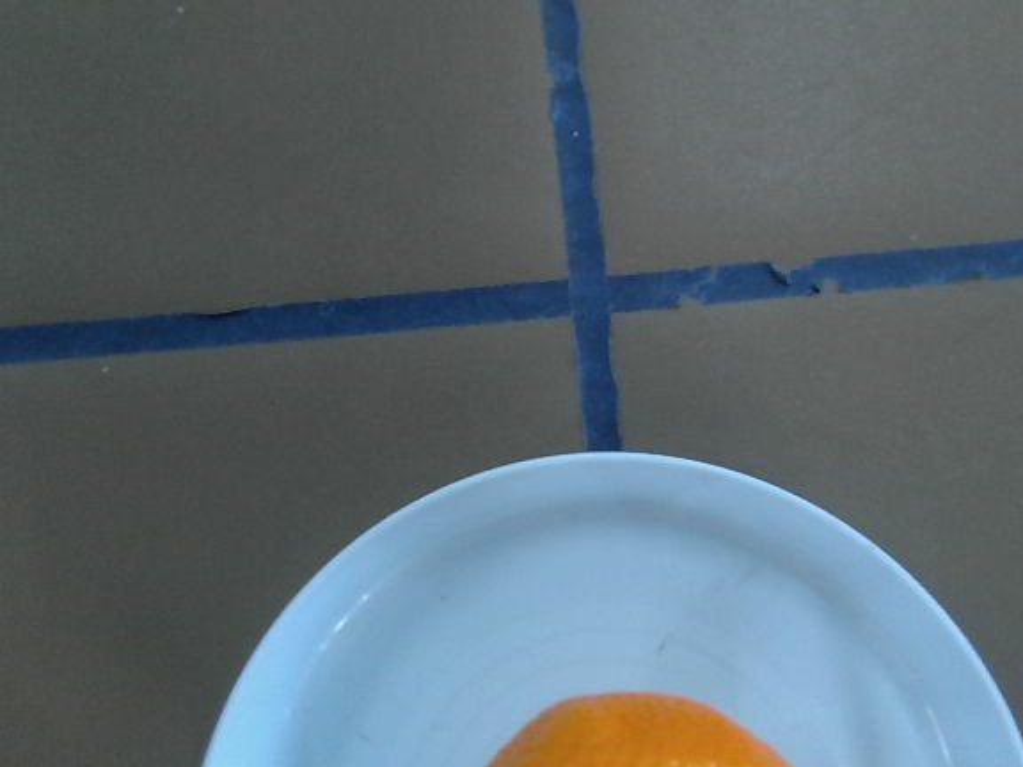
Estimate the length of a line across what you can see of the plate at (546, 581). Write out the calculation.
True size ≈ 16.1 cm
Edge pixels: (256, 652), (974, 652)
Size in pixels = 974 - 256 = 718 px
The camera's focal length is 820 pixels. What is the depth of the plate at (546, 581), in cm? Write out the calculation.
Distance = focal length · true size / size in pixels = 820 · 16.1 / 718 = 18.4 cm
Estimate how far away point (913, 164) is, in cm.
21.3
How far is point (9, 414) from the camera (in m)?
0.21
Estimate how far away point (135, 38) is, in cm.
22.1
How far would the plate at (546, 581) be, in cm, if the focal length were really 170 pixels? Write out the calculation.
Distance = focal length · true size / size in pixels = 170 · 16.1 / 718 = 3.8 cm
